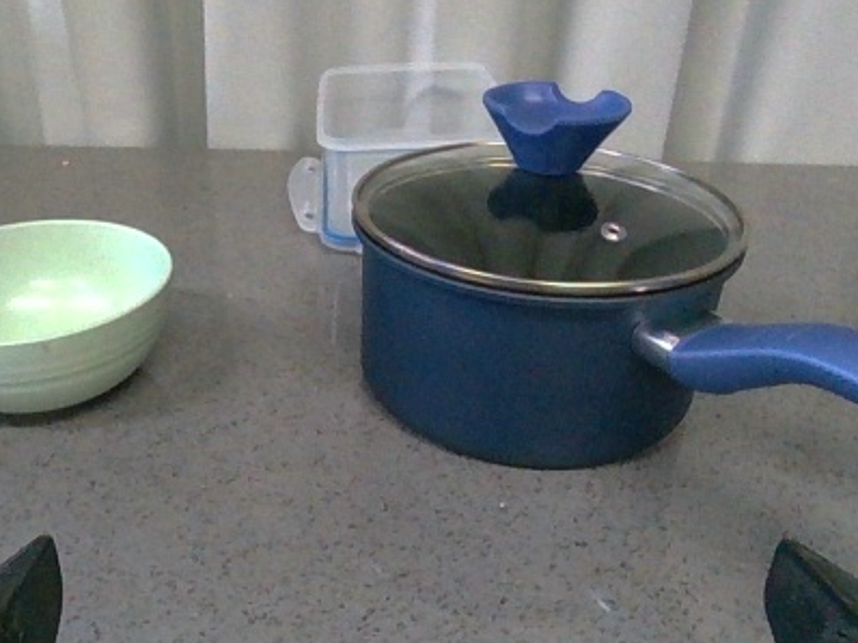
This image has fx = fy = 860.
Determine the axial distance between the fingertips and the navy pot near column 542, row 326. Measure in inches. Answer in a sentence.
I'd say 8.3 inches.
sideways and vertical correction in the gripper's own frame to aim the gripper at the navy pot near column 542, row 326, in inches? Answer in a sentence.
The gripper should go 2.8 inches right and 3.1 inches down.
